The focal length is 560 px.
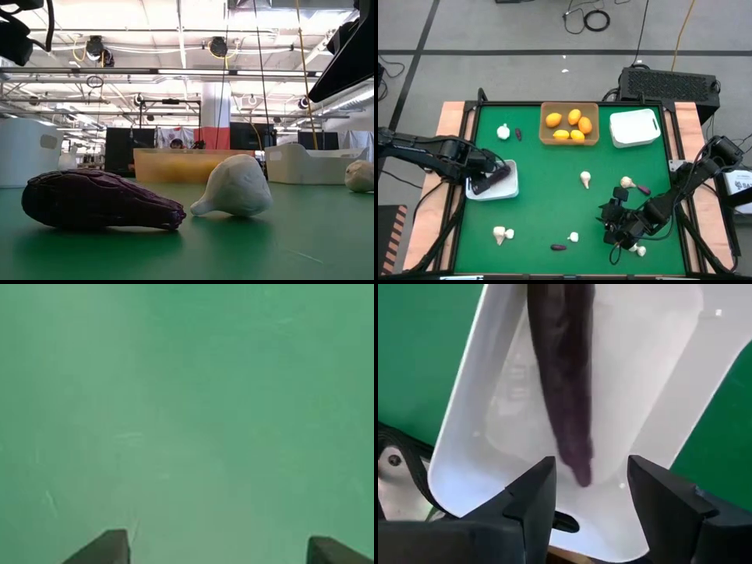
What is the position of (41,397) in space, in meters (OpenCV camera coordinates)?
(-0.058, -0.010, 0.220)

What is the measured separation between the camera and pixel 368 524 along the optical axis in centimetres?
21.1

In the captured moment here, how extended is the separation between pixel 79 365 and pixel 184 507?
7.5 centimetres

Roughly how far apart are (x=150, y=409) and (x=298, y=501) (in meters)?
0.07

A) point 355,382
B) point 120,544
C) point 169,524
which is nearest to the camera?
point 120,544

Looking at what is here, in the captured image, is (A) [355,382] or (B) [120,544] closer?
(B) [120,544]

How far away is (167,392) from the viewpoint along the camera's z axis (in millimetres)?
229

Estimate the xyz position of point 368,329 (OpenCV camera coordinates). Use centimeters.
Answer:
(8.3, -4.3, 26.0)

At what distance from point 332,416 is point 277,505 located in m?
0.05

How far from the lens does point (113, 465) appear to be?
8.24 inches

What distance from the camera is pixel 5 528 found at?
192mm

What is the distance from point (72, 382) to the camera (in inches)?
8.88

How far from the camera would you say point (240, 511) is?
207 millimetres

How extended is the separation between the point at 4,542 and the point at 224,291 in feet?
0.49

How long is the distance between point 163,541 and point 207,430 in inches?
1.96

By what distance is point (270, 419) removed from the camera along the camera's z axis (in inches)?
9.00

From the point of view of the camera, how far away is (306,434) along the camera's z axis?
0.23 meters

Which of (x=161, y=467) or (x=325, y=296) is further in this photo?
(x=325, y=296)

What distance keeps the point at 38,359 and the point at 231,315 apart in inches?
3.45

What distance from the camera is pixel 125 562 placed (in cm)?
9.2

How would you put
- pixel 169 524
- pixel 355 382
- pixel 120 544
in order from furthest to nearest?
pixel 355 382 → pixel 169 524 → pixel 120 544

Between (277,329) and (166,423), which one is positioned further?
(277,329)

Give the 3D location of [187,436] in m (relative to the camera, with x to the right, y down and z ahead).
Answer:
(0.000, 0.005, 0.220)
